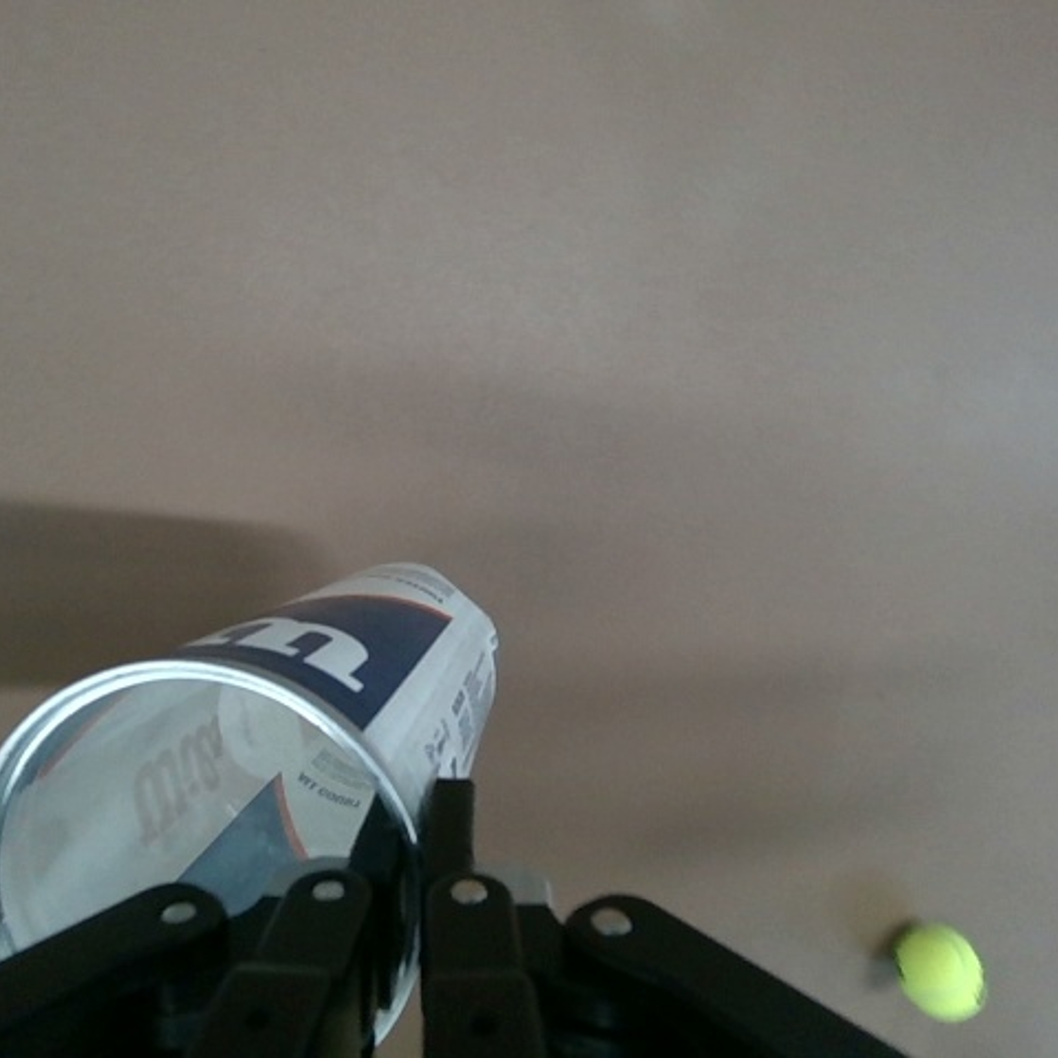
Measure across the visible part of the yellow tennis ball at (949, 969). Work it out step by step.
True span ~ 6.1 cm
Endpoints: (903, 982), (979, 961)
Span in the image = sqrt((979 - 903)**2 + (982 - 961)**2) = 79 px
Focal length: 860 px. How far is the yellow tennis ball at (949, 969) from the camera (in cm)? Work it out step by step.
Distance = focal length * true span / span in the image = 860 * 6.1 / 79 = 66.4 cm
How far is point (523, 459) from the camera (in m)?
0.429
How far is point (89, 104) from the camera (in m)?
0.306
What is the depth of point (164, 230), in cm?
32.8
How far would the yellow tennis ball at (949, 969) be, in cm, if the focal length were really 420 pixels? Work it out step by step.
Distance = focal length * true span / span in the image = 420 * 6.1 / 79 = 32.4 cm
